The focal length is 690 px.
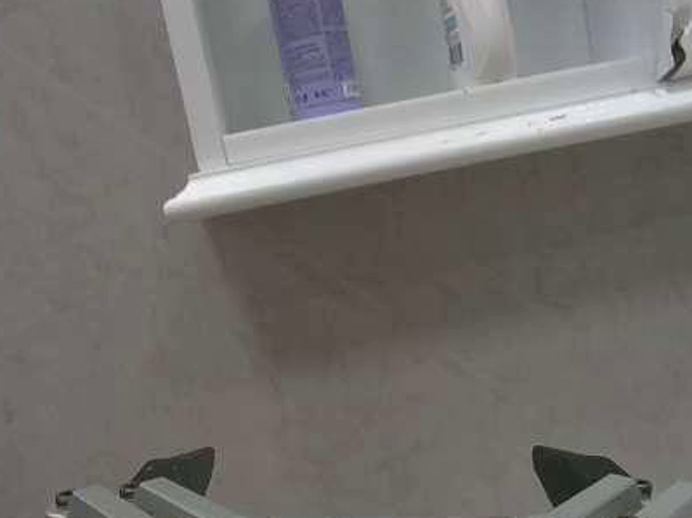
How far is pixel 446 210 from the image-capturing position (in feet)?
1.557

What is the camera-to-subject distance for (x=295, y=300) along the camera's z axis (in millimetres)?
477

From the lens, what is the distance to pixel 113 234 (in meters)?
0.468

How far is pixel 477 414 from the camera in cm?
49.4

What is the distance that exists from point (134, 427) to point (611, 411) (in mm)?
351

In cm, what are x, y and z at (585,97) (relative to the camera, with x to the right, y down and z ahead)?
(13.1, -8.8, 37.7)

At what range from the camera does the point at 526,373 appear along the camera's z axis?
1.614ft

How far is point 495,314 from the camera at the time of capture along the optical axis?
48.5 centimetres

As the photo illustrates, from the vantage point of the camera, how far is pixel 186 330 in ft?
1.565

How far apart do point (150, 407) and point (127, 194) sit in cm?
15.2

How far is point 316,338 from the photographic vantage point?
1.577 feet

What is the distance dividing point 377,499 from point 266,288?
17.9 centimetres

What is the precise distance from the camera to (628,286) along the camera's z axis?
489 millimetres

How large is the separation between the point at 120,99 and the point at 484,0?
24.2 cm

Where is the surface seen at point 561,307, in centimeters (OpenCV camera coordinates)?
(15.4, 3.5, 48.7)

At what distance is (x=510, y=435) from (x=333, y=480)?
13.5 centimetres

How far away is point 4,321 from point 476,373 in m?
0.337

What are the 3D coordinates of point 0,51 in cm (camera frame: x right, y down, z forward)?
(-22.8, -13.7, 45.3)
